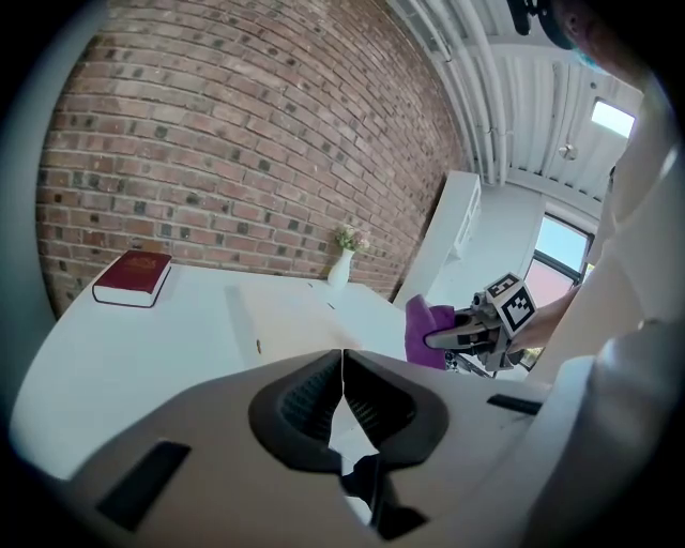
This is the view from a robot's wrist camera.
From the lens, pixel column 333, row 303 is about 69.5 cm away.
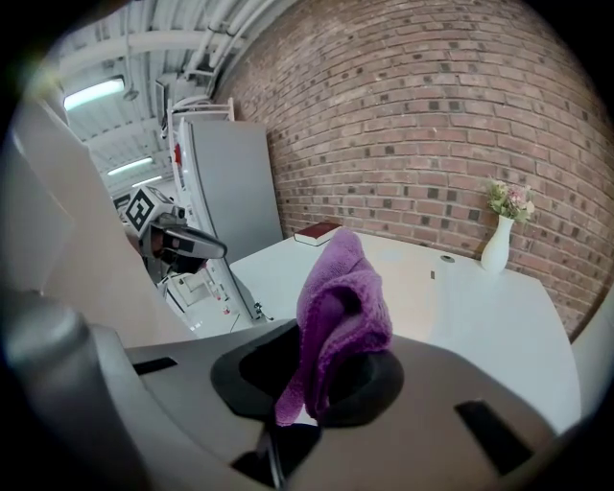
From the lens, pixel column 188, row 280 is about 166.2 cm away.
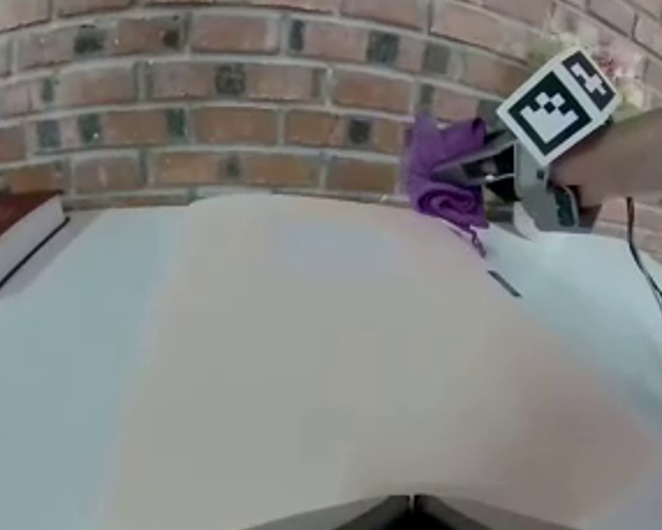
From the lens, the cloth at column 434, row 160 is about 39.3 cm away.
